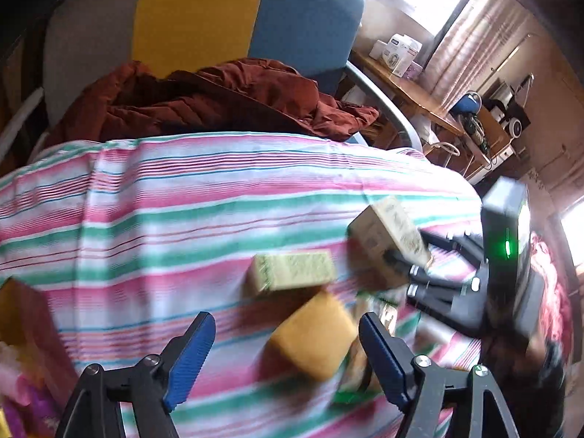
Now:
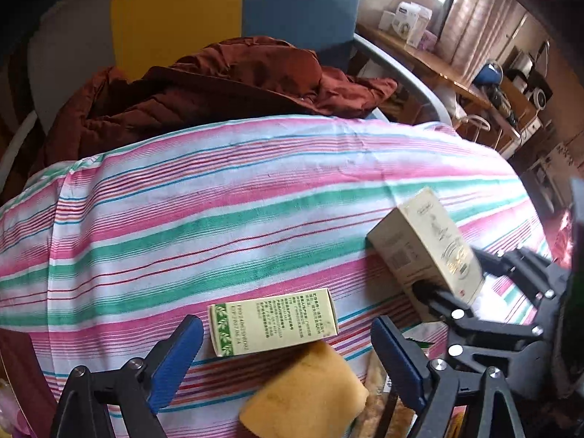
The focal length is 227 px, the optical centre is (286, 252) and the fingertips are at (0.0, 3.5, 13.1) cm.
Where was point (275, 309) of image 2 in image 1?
[296, 261]
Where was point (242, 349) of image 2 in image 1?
[276, 285]
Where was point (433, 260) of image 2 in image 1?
[395, 241]
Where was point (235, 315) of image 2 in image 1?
[271, 262]
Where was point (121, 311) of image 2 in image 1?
[166, 265]
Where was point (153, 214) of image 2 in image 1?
[195, 193]
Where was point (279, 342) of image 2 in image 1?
[300, 282]
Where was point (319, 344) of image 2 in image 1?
[323, 290]
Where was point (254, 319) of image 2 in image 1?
[283, 266]
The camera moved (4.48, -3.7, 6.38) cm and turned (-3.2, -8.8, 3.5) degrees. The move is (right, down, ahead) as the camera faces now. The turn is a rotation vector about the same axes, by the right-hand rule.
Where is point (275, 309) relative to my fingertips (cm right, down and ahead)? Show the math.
Same point in image 1: (296, 261)
Lens distortion: small
Corrected for the turn = (296, 261) rotated by (3.2, 8.8, -3.5) degrees = (332, 247)
Shift in y = 247 - 309 = -62 px
Pixels from centre = 247 - 252 = -5 px
Depth = (focal length × move down - pixels from centre × move ahead) / shift = (227 × (-3.7) - (-5) × 6.38) / (-62) = (-839.9 - (-31.9)) / (-62) = -808 / (-62) = 13.0 cm
Right of the camera = (x - centre x) × depth / focal length = (275 - 286) × 13.0 / 227 = -0.6 cm
Down from the camera = (y - centre y) × depth / focal length = (309 - 252) × 13.0 / 227 = 3.3 cm
Offset = (right, down, depth) - fingertips = (-0.6, 3.3, 13.0) - (0.0, 3.5, 13.1) = (-0.6, -0.2, -0.1) cm
Between the fingers? yes
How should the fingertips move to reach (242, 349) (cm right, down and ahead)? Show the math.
Same point in image 1: (276, 285)
Lens distortion: too large to triangulate
Estimated depth ≈ 11.3 cm
Right of the camera ≈ -2.4 cm
Down from the camera ≈ 5.3 cm
Offset = (right, down, depth) - fingertips = (-2.4, 5.3, 11.3) - (0.0, 3.5, 13.1) = (-2.4, 1.8, -1.8) cm
Between the fingers? maybe
